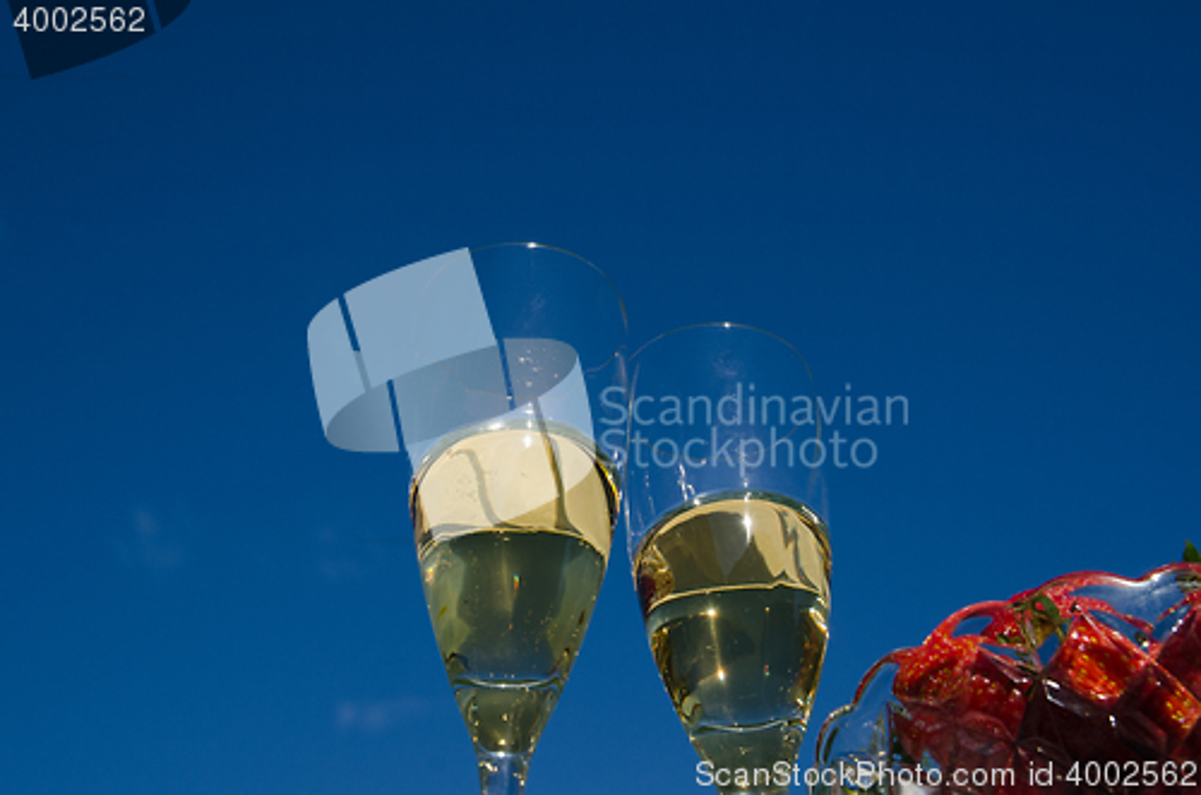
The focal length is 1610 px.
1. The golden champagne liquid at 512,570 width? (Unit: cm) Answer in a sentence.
The true width of the golden champagne liquid at 512,570 is 5.1 cm.
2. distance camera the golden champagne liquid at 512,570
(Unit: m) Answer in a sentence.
From where the picture was taken, the golden champagne liquid at 512,570 is about 0.441 m away.
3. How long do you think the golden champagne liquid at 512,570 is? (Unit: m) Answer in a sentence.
The estimate for the length of the golden champagne liquid at 512,570 is 0.090 m.
